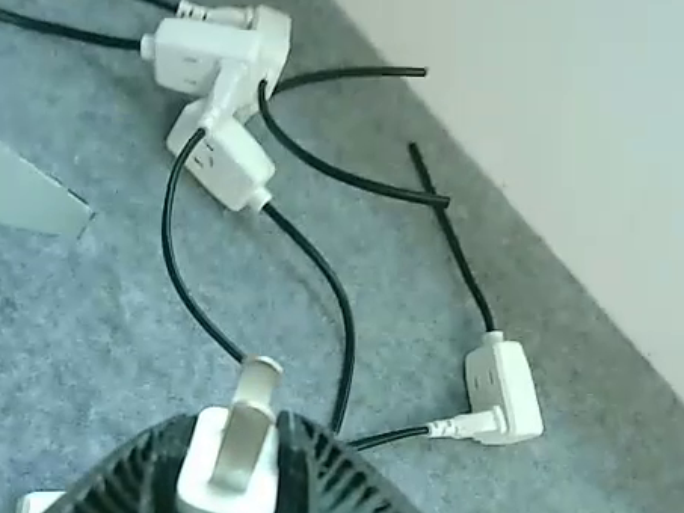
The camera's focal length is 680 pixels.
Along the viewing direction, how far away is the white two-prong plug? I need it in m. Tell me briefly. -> 0.109 m, roughly.
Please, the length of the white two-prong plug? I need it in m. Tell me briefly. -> It's about 0.023 m long.
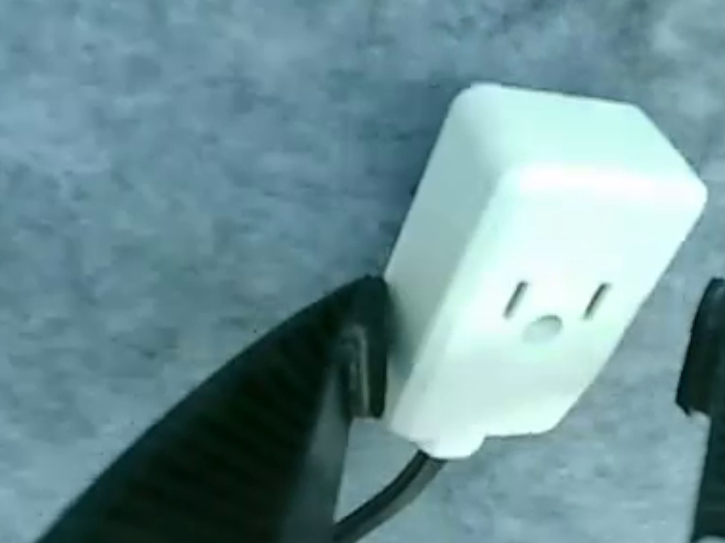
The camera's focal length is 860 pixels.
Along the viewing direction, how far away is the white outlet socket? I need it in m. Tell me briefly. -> 0.101 m, roughly.
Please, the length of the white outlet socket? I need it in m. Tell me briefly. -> It's about 0.053 m long.
